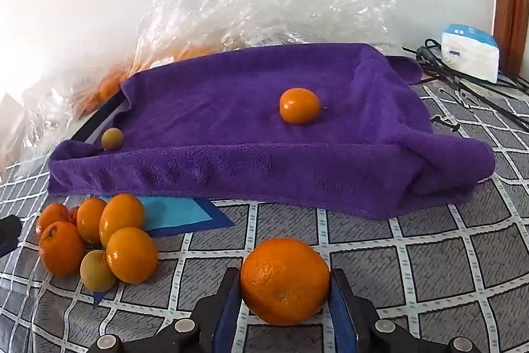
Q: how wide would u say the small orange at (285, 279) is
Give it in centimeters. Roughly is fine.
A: Around 4 cm
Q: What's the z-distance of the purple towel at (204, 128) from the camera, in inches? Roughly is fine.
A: Around 9 in
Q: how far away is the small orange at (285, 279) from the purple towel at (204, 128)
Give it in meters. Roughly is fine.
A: Around 0.18 m
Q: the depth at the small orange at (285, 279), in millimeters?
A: Around 98 mm
